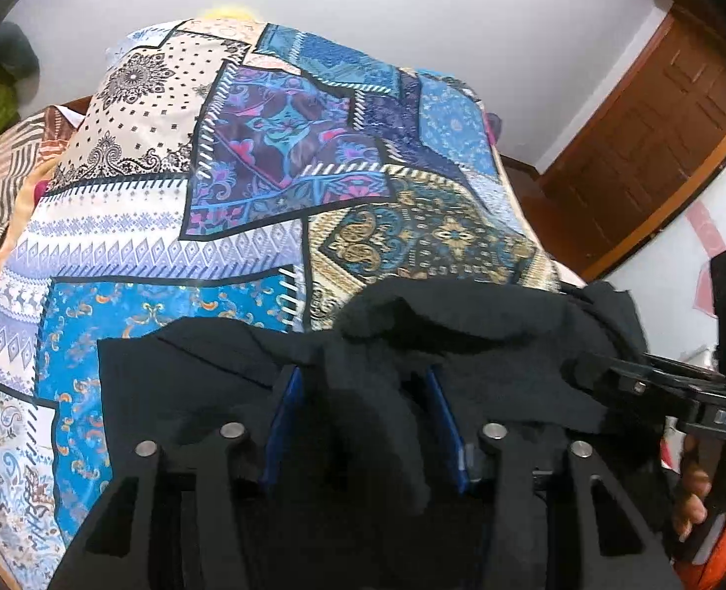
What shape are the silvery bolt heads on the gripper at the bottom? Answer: Round.
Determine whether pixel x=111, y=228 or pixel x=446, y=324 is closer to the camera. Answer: pixel x=446, y=324
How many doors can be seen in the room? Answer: There is one door in view.
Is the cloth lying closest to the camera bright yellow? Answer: No, it's black.
